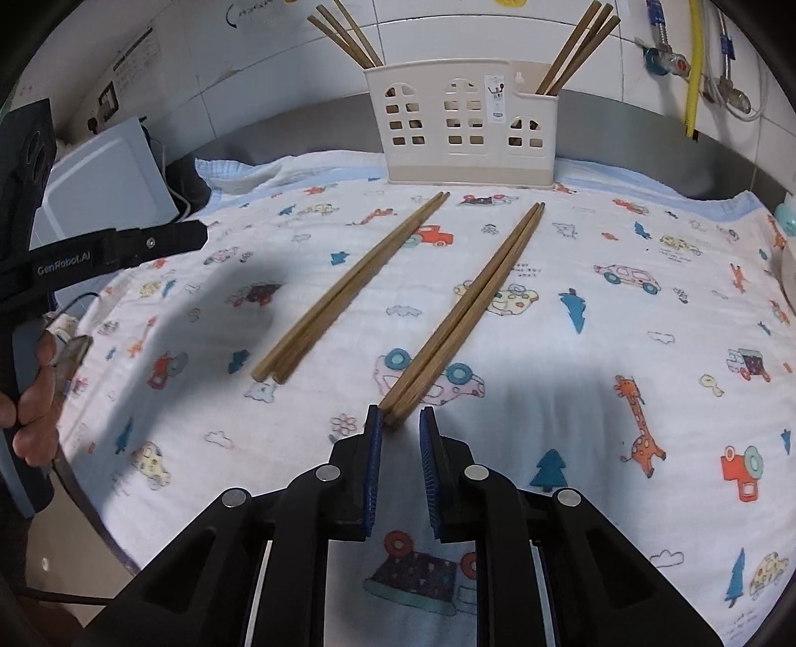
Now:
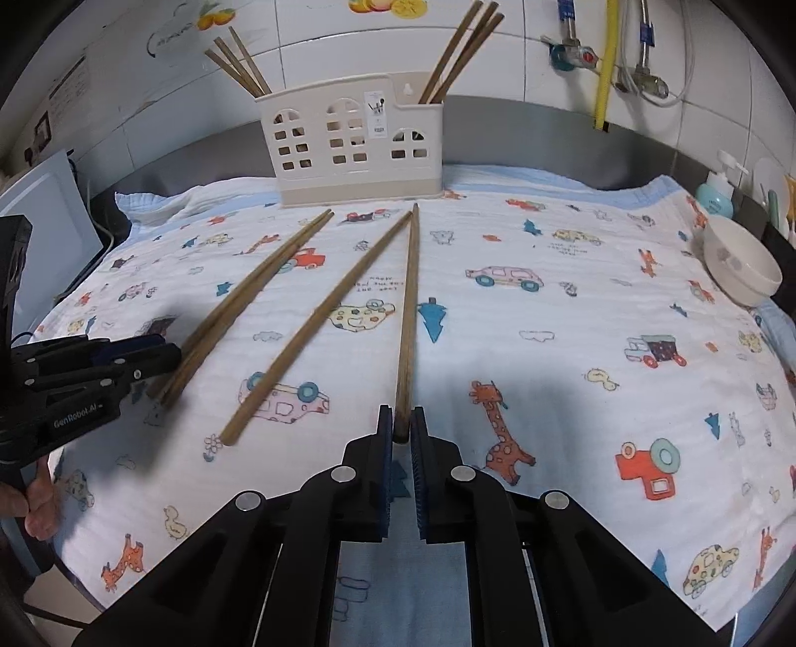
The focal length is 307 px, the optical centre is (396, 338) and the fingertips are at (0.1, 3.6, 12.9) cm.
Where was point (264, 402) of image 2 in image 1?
[414, 381]
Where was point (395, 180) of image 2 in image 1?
[510, 167]
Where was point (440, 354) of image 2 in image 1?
[585, 345]
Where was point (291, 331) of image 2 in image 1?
[432, 308]
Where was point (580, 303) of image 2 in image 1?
[690, 310]
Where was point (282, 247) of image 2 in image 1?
[406, 221]
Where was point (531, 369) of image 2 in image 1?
[659, 369]
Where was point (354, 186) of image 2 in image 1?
[468, 169]
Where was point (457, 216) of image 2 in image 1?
[574, 211]
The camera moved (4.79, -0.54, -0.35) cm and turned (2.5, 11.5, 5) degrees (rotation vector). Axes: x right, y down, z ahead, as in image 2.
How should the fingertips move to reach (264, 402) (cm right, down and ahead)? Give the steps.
Same point in image 1: (414, 381)
Lens distortion: too large to triangulate
Depth ≈ 14.8 cm
Right of the camera ≈ -7.0 cm
Down from the camera ≈ 3.3 cm
From the fingertips = (right, down, depth) - fingertips = (-7.0, 3.3, 14.8) - (0.1, 3.6, 12.9) = (-7.1, -0.3, 1.9) cm
Between the fingers? no
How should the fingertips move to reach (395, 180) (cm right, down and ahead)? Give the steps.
Same point in image 1: (510, 167)
Lens distortion: too large to triangulate
Depth ≈ 29.5 cm
Right of the camera ≈ -0.1 cm
Down from the camera ≈ -16.8 cm
From the fingertips = (right, down, depth) - fingertips = (-0.1, -16.8, 29.5) - (0.1, 3.6, 12.9) = (-0.2, -20.4, 16.6) cm
Between the fingers? no
